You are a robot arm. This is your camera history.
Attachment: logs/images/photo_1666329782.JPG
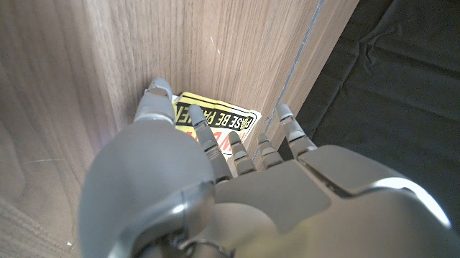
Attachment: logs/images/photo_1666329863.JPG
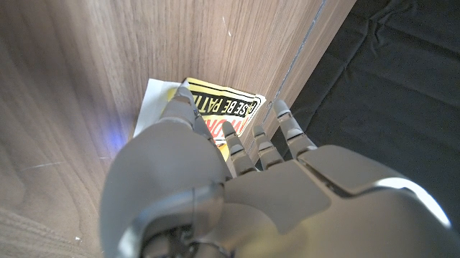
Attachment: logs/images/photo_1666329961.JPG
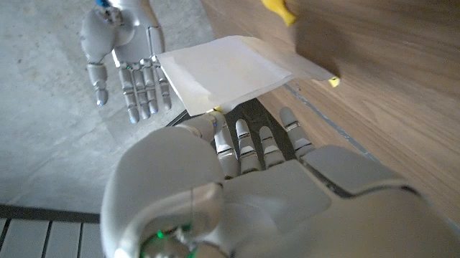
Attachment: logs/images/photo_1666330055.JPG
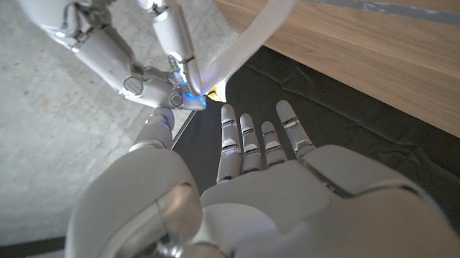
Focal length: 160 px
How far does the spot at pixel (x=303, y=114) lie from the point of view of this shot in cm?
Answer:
About 55.2 cm.
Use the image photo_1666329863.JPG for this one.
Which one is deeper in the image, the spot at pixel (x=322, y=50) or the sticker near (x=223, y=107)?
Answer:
The spot at pixel (x=322, y=50).
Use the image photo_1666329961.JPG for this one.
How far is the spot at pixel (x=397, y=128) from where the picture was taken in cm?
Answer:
About 21.2 cm.
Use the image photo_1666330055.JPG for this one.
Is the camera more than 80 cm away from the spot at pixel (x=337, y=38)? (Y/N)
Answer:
N.
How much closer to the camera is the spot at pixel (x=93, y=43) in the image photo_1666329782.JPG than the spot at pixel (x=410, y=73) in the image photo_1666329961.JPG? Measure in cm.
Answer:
5.5 cm.
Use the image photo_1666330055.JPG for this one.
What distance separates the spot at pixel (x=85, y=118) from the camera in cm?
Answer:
About 71.2 cm.
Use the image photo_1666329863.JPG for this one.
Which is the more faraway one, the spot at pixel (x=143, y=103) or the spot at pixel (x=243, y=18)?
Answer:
The spot at pixel (x=243, y=18).
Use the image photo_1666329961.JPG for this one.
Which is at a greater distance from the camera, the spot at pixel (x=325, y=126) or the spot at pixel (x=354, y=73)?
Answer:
The spot at pixel (x=325, y=126).
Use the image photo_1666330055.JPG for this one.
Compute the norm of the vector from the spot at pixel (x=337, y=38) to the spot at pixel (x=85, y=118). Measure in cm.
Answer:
About 96.3 cm.
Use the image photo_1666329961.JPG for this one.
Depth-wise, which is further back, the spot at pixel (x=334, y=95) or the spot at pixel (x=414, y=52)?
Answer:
The spot at pixel (x=334, y=95).
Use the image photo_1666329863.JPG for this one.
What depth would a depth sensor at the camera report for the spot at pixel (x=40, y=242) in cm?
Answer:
About 15.1 cm.
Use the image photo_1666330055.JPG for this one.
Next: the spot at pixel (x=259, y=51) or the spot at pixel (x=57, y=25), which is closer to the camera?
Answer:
The spot at pixel (x=57, y=25).
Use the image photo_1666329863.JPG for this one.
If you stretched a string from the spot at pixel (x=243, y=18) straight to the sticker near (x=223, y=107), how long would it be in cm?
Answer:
About 11.2 cm.
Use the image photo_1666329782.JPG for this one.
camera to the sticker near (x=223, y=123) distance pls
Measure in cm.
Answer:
About 27.8 cm.
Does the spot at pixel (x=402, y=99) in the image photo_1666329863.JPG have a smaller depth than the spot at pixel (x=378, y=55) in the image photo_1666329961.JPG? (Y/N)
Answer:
N.
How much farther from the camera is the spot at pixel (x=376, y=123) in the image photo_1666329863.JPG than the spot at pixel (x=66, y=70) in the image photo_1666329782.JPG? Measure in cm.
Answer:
40.8 cm.
